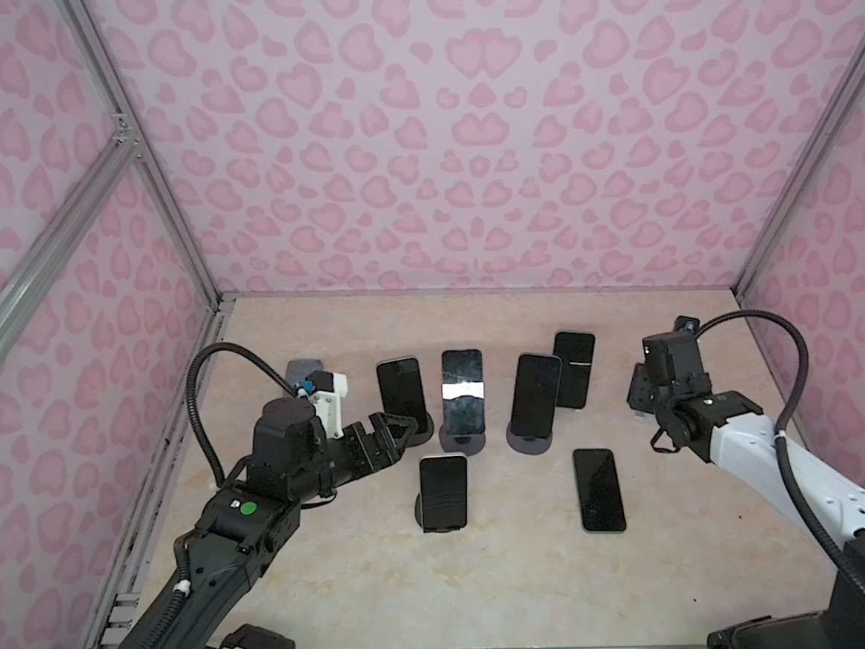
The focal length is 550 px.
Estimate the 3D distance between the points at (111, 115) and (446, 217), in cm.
59.9
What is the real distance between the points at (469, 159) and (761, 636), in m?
0.837
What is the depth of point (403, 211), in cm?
110.5
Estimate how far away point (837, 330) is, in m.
0.993
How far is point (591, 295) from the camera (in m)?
1.243
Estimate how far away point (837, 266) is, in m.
0.995
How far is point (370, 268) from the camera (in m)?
1.211
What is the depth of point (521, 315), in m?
1.195
